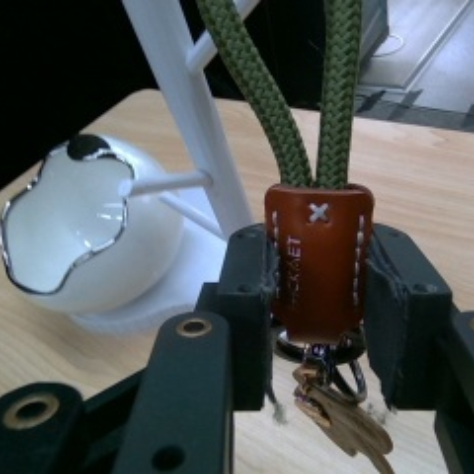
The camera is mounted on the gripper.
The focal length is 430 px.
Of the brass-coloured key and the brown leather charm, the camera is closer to the brown leather charm.
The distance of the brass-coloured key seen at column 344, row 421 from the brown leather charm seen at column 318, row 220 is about 2 in.
